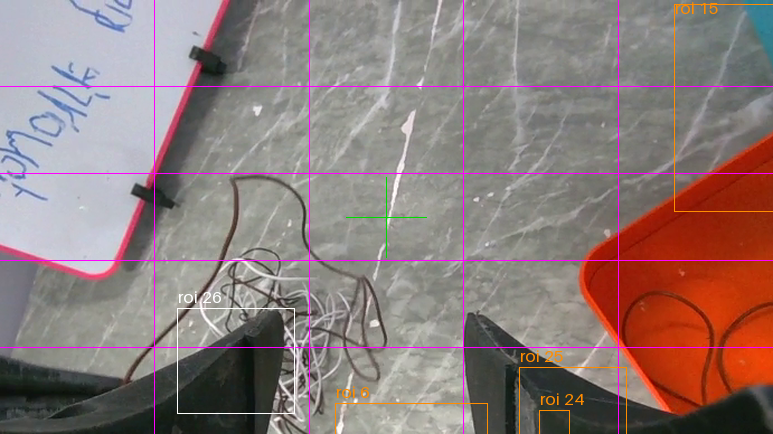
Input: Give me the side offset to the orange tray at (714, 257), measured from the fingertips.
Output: 0.192 m right
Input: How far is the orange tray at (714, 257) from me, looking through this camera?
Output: approx. 0.278 m
